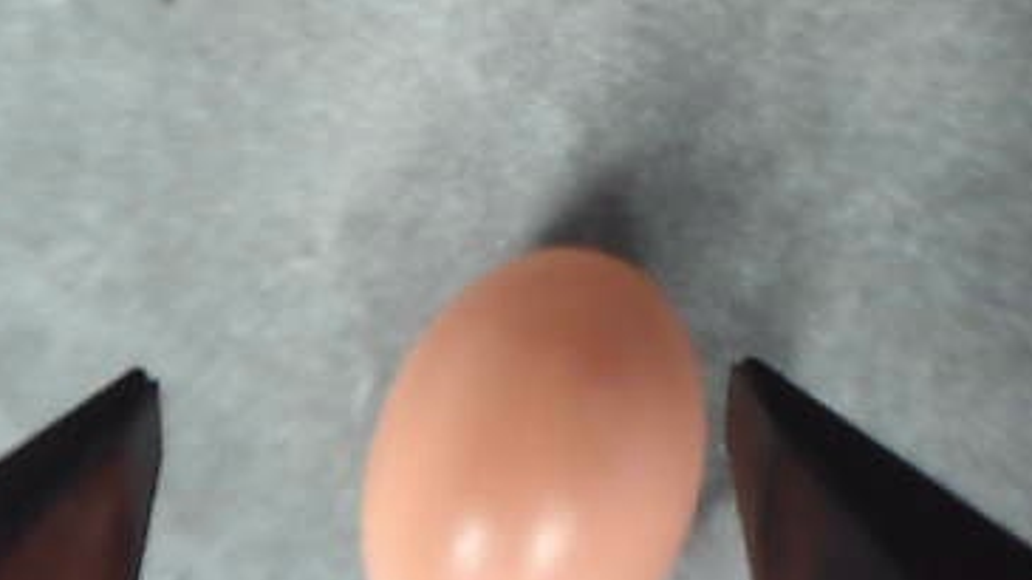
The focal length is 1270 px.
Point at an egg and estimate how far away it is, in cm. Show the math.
Position in the image: (532, 468)
Edges: (379, 413), (682, 538)
Apparent size = sqrt((682 - 379)^2 + (538 - 413)^2) = 328 px
Physical size: about 4.2 cm
Distance from the camera = focal length * physical size / apparent size = 1270 * 4.2 / 328 = 16.3 cm
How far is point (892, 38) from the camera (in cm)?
19.0
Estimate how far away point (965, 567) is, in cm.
8.3
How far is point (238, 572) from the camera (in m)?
0.199
